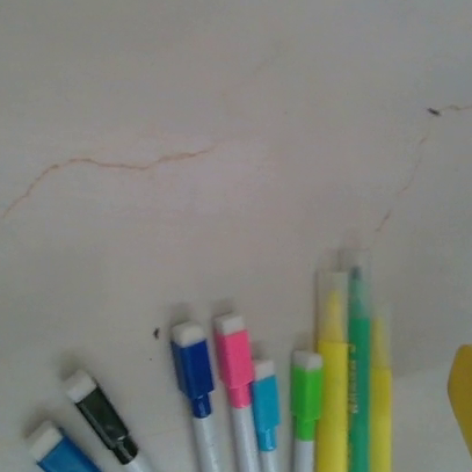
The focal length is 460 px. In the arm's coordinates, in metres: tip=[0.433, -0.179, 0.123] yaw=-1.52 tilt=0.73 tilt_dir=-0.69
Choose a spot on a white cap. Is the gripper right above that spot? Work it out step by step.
White cap: pixel (79, 385)
Going straight down, the gripper lands at: (88, 304)
Gap right in the image ≈ -0.005 m
Gap up in the image ≈ -0.028 m
Image right, in the arm's axes = (cos(yaw), sin(yaw)) = (cos(-1.52), sin(-1.52)) = (0.051, -0.999)
Image up, in the arm's axes = (-sin(yaw), cos(yaw)) = (0.999, 0.051)
Move = gap right × image right + gap up × image up = -0.005 × (0.051, -0.999) + (-0.028) × (0.999, 0.051) = (-0.028, 0.004) m
Target = tip + move = (0.433, -0.179) + (-0.028, 0.004) = (0.405, -0.175) m
Length of the move = √((-0.028)² + 0.004²) = 0.028 m
Lined up (within 0.02 m)? 0.028 ≥ 0.02, so no
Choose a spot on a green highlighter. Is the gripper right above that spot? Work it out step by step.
Green highlighter: pixel (306, 400)
Going straight down, the gripper lands at: (88, 304)
Gap right in the image ≈ 0.102 m
Gap up in the image ≈ -0.053 m
Image right, in the arm's axes = (cos(yaw), sin(yaw)) = (cos(-1.52), sin(-1.52)) = (0.051, -0.999)
Image up, in the arm's axes = (-sin(yaw), cos(yaw)) = (0.999, 0.051)
Move = gap right × image right + gap up × image up = 0.102 × (0.051, -0.999) + (-0.053) × (0.999, 0.051) = (-0.048, -0.105) m
Target = tip + move = (0.433, -0.179) + (-0.048, -0.105) = (0.385, -0.284) m
Length of the move = √((-0.048)² + (-0.105)²) = 0.115 m
Lined up (within 0.02 m)? 0.115 ≥ 0.02, so no
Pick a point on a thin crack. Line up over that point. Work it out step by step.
Thin crack: pixel (178, 157)
Going straight down, the gripper lands at: (88, 304)
Gap right in the image ≈ 0.038 m
Gap up in the image ≈ 0.061 m
Image right, in the arm's axes = (cos(yaw), sin(yaw)) = (cos(-1.52), sin(-1.52)) = (0.051, -0.999)
Image up, in the arm's axes = (-sin(yaw), cos(yaw)) = (0.999, 0.051)
Move = gap right × image right + gap up × image up = 0.038 × (0.051, -0.999) + 0.061 × (0.999, 0.051) = (0.063, -0.035) m
Target = tip + move = (0.433, -0.179) + (0.063, -0.035) = (0.496, -0.214) m
Length of the move = √(0.063² + (-0.035)²) = 0.072 m
Lined up already (within 0.02 m)? 0.072 ≥ 0.02, so no
